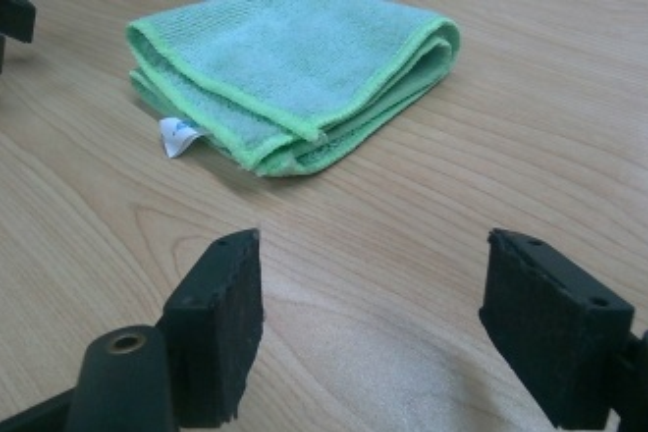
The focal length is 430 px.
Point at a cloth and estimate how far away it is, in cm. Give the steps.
Pixel: (295, 67)
Edges: (134, 88), (432, 88)
Size in the image = 432 - 134 = 298 px
True size ~ 15.1 cm
Depth = focal length * true size / size in the image = 430 * 15.1 / 298 = 21.8 cm
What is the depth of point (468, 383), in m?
0.12
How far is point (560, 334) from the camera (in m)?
0.07
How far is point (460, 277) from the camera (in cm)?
13.9
